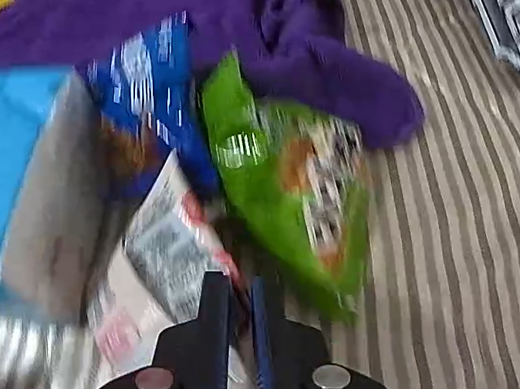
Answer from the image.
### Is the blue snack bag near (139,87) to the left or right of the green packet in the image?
left

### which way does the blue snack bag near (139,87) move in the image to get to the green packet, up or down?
down

